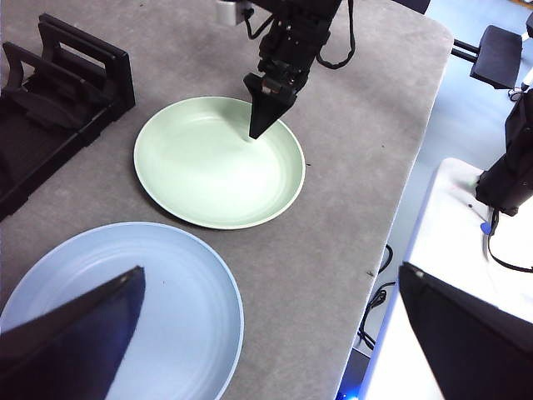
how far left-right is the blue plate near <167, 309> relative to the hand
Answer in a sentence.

To be in line with the blue plate near <167, 309>, the fingertips should slide 0.027 m to the left.

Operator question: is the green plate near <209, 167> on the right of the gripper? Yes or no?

no

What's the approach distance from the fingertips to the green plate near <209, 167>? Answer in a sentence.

Looking down the gripper's axis, the fingertips are behind the green plate near <209, 167> by 0.333 m.

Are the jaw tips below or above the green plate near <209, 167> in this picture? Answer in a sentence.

In the picture, the jaw tips are below the green plate near <209, 167>.

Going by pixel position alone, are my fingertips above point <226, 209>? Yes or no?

No.

